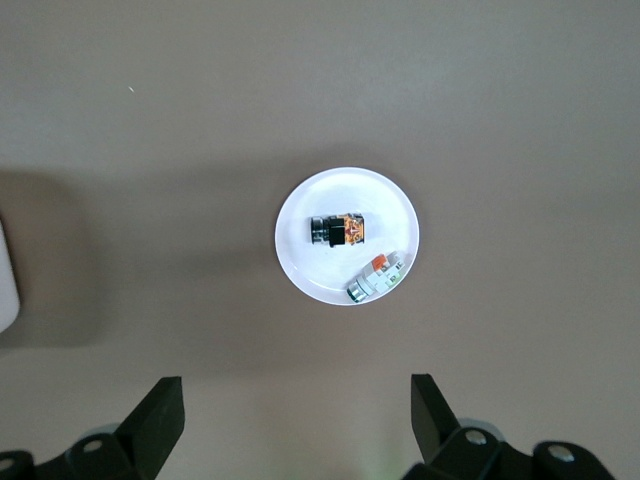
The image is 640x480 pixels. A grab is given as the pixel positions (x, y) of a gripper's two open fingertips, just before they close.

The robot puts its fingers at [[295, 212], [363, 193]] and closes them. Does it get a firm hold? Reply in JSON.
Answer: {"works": false, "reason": "misses"}

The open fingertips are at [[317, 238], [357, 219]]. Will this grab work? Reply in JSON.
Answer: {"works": false, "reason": "too_narrow"}

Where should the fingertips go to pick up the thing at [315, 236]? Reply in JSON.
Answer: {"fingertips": [[335, 207], [338, 249]]}

